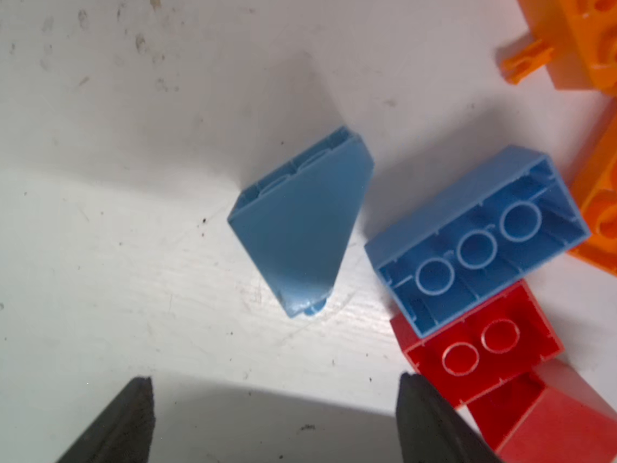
### Is the red brick near x=482, y=347 on the gripper's right or left side? Answer in JSON.
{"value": "right"}

### The sloped blue brick near x=301, y=217, the upturned blue brick near x=477, y=238: which is nearer to the fingertips? Answer in JSON.
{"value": "sloped blue brick"}

### How far does the arm still need to advance before the fingertips are even with the red brick near x=482, y=347 (inches)? Answer in JSON.
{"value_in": 1.4}

